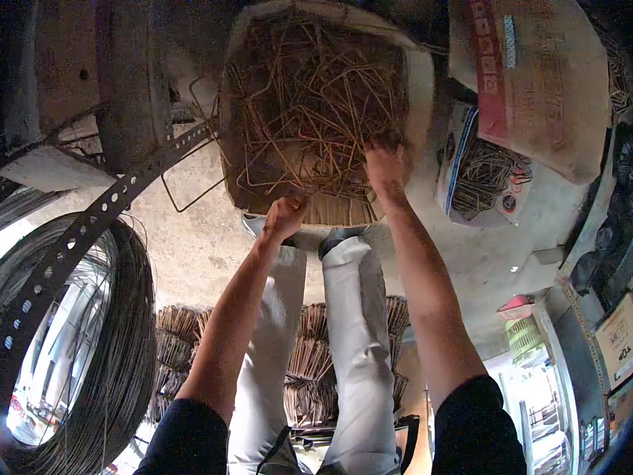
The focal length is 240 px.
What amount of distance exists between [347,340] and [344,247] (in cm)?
27.6

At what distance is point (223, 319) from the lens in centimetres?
27.5

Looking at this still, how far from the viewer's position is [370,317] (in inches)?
18.39

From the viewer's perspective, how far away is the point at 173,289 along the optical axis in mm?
980

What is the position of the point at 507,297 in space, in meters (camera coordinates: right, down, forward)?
(1.130, 0.348, 1.071)

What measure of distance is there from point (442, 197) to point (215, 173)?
65.3cm

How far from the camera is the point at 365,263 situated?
59.4 centimetres

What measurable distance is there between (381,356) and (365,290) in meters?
0.161

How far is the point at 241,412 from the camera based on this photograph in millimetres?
346

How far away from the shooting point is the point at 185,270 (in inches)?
35.53

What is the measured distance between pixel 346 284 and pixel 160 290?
37.66 inches

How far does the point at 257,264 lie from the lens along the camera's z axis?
1.183ft

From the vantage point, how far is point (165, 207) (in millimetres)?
705

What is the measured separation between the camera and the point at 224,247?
32.39 inches

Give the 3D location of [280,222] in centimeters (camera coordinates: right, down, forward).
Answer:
(-6.5, -2.8, 43.4)

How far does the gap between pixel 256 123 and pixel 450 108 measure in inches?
20.36

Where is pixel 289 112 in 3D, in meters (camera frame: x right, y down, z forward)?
(-0.054, -0.268, 0.472)
